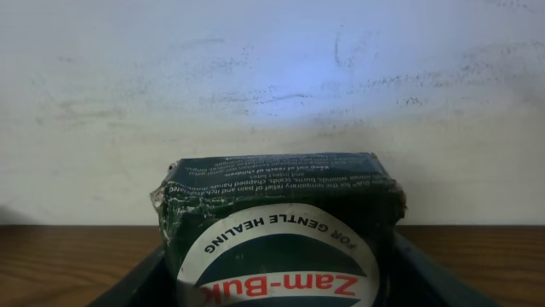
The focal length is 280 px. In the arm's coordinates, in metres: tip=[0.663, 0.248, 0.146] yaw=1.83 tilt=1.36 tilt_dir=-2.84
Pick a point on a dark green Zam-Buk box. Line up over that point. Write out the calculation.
Dark green Zam-Buk box: at (277, 221)
Spot straight below the gripper: (269, 253)
Offset right in the image ≈ 0.009 m
Offset up in the image ≈ -0.014 m (measured in the arm's xy plane; from this camera angle, the point appears above the landing spot)
Image right, in the arm's axes = (cos(yaw), sin(yaw)) = (cos(1.83), sin(1.83)) = (-0.256, 0.967)
Image up, in the arm's axes = (-sin(yaw), cos(yaw)) = (-0.967, -0.256)
Move = offset right × image right + offset up × image up = 0.009 × (-0.256, 0.967) + (-0.014) × (-0.967, -0.256) = (0.011, 0.012) m
Goal = tip + move = (0.663, 0.248) + (0.011, 0.012) = (0.674, 0.260) m
Distance to move = √(0.011² + 0.012²) = 0.016 m
Lined up before the move (within 0.02 m)? 0.016 < 0.02, so yes
